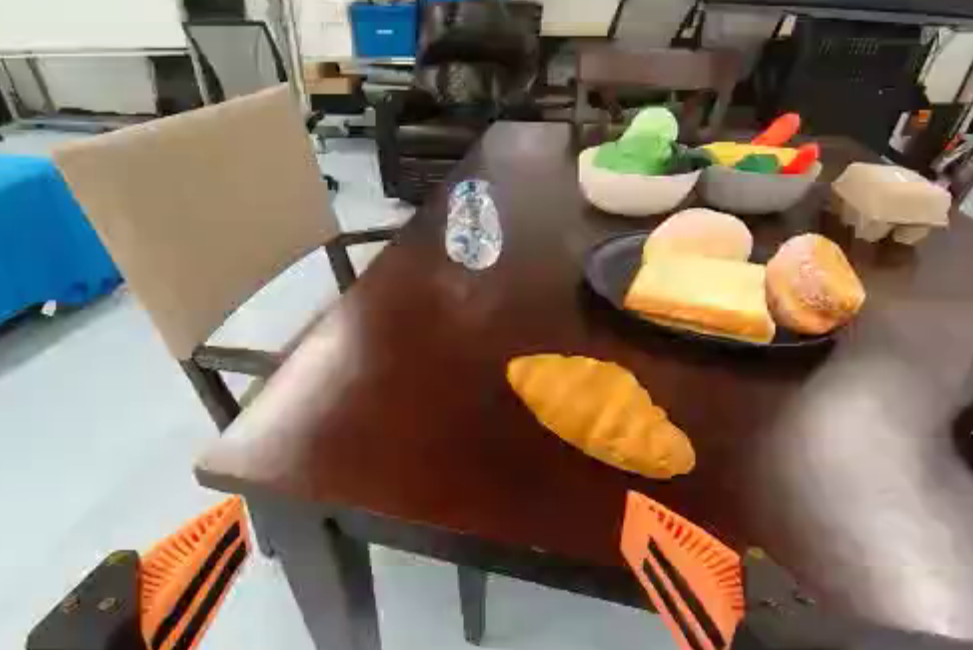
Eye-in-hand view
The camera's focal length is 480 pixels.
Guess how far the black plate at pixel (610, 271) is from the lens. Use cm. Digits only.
52.3
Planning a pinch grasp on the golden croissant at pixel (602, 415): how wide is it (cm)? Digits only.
6.3
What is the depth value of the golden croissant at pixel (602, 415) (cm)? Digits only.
30.3
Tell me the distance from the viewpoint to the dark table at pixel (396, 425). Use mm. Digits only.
346
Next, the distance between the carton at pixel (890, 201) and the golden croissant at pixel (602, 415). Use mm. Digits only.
576
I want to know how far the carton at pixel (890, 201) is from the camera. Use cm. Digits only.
56.5
